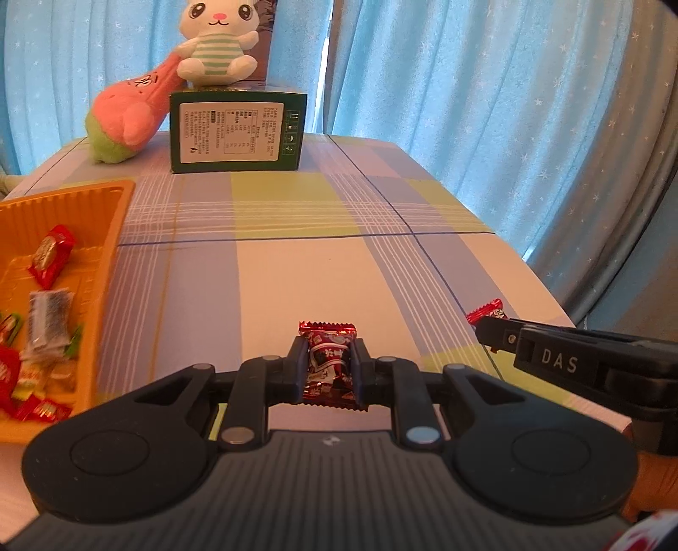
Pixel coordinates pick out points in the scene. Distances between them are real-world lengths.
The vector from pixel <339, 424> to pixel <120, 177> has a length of 46.0 centimetres.
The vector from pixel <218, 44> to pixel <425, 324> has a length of 45.8 centimetres.
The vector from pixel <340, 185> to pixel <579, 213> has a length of 99.2 centimetres.
